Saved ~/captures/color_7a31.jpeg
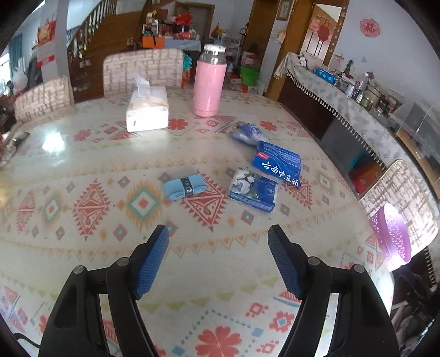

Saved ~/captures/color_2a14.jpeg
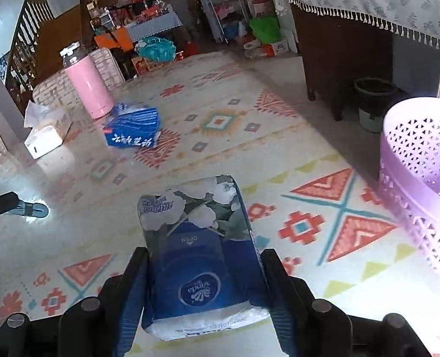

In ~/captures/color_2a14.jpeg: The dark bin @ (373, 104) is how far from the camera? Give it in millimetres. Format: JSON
{"value_mm": 1216}
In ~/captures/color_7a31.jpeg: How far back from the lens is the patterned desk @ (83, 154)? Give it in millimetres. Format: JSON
{"value_mm": 269}
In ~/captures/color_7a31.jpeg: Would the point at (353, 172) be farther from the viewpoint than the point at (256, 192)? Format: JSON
{"value": true}
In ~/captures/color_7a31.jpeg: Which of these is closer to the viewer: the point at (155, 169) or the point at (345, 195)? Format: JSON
{"value": "point at (155, 169)"}
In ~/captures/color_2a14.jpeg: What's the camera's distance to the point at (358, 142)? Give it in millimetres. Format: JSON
{"value_mm": 1342}
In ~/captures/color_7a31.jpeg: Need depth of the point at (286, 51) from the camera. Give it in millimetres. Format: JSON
{"value_mm": 1803}
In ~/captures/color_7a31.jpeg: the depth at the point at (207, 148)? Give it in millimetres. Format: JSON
{"value_mm": 335}
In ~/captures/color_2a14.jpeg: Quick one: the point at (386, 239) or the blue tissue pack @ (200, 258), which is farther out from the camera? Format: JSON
{"value": "point at (386, 239)"}
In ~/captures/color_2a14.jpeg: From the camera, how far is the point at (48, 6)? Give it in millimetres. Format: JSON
{"value_mm": 3530}
